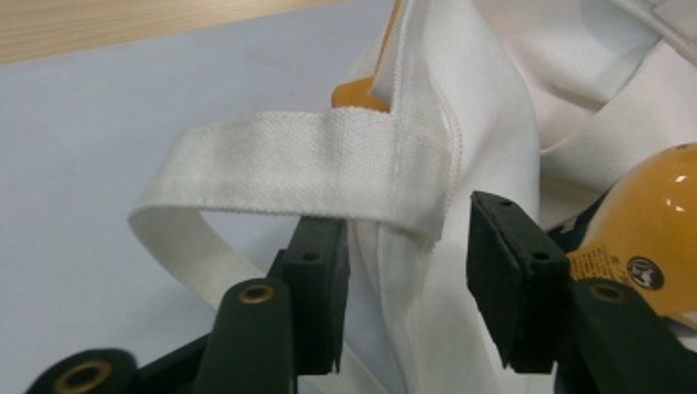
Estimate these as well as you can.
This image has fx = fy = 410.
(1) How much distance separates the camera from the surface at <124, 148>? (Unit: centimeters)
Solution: around 21.9 cm
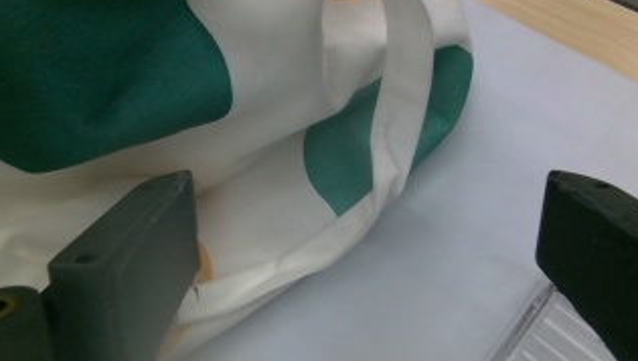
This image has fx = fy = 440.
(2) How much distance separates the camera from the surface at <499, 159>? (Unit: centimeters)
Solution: around 27.3 cm
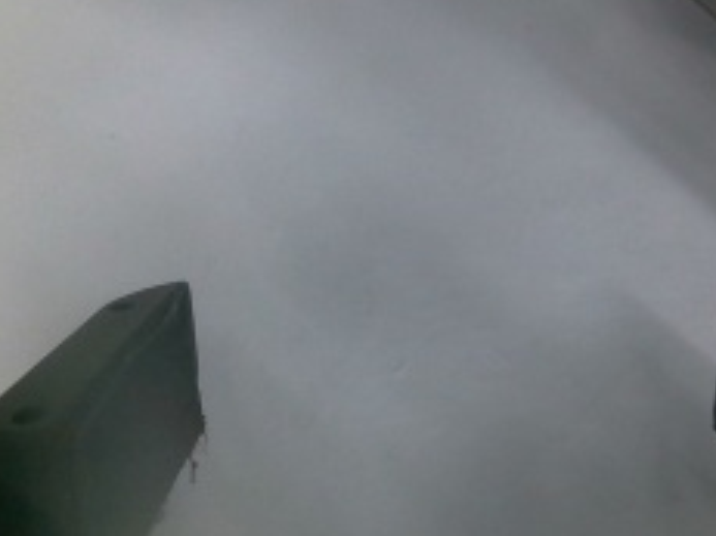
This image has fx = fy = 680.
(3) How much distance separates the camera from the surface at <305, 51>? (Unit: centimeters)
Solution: around 13.9 cm
